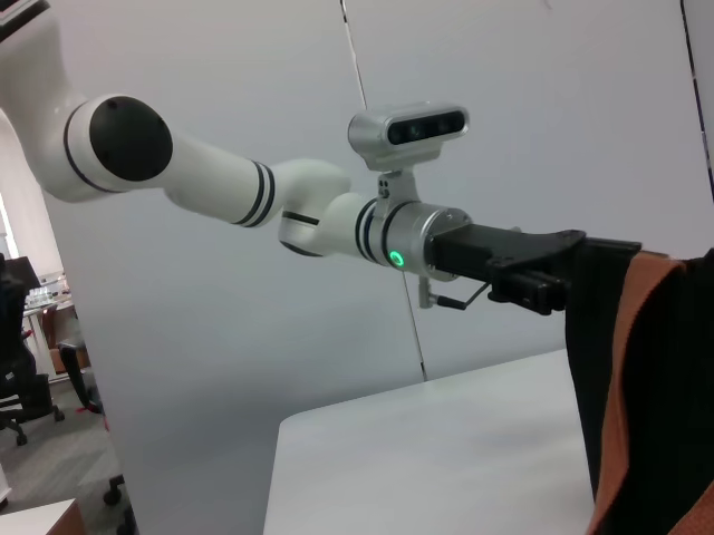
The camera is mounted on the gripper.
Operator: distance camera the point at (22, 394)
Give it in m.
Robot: Its depth is about 3.537m.
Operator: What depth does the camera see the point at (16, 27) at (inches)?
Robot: Maybe 17.1in.
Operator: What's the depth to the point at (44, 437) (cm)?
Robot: Around 354.0cm.
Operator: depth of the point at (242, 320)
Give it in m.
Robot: It's about 0.865m away.
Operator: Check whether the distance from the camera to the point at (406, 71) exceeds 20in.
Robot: Yes
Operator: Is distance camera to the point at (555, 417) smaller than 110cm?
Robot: Yes
